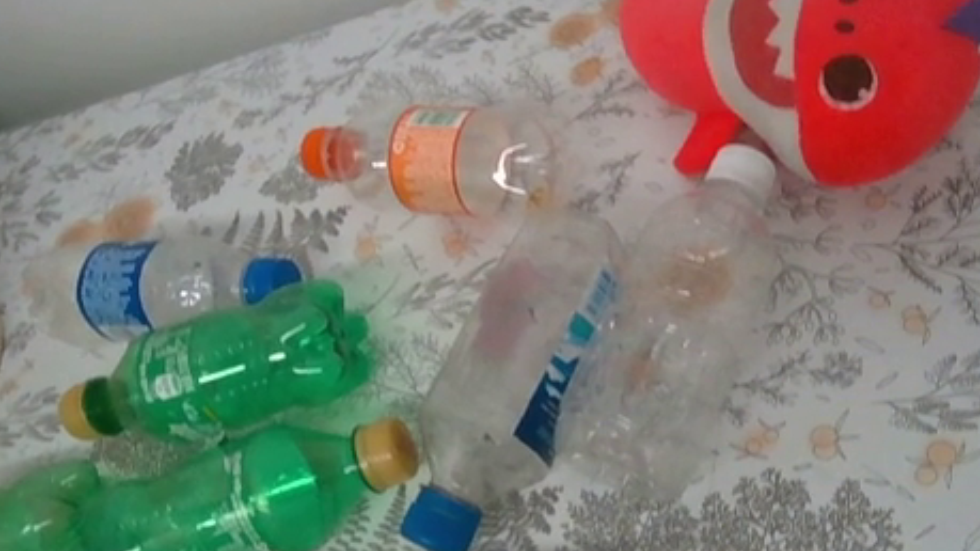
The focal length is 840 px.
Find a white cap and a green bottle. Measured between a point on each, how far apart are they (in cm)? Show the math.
White cap: at (746, 165), depth: about 38.6 cm
Green bottle: at (210, 376), depth: about 40.0 cm
Offset across the image: about 27.2 cm
Depth offset = 40.0 - 38.6 = 1.4 cm
Distance = sqrt(offset across the image^2 + depth offset^2) = sqrt(27.2^2 + 1.4^2) = 27.2 cm
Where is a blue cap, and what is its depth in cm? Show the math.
Position in the image: (440, 522)
Edges: (409, 507), (472, 538)
Span in the image = sqrt((472 - 409)^2 + (538 - 507)^2) = 70 px
Real span: about 2.9 cm
Distance = focal length * real span / span in the image = 840 * 2.9 / 70 = 34.8 cm
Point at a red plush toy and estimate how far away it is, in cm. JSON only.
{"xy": [835, 45], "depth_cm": 35.3}
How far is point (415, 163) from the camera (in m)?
0.429
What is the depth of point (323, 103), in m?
0.555
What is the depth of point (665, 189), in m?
0.446
